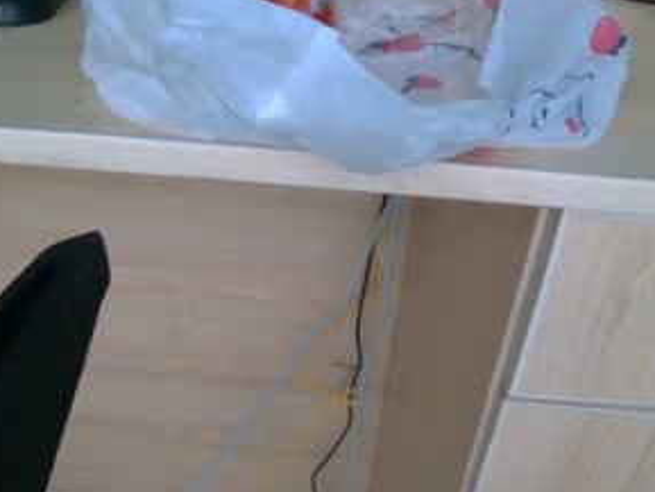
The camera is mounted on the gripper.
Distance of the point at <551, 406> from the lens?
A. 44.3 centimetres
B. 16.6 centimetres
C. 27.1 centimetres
A
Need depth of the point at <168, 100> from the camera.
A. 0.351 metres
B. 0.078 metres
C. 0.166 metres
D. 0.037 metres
A
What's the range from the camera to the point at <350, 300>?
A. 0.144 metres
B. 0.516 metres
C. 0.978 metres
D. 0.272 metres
C
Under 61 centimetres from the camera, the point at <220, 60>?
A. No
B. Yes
B
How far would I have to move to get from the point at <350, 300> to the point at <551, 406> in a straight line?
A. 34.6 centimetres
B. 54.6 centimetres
B
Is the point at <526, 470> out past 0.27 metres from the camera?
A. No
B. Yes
B
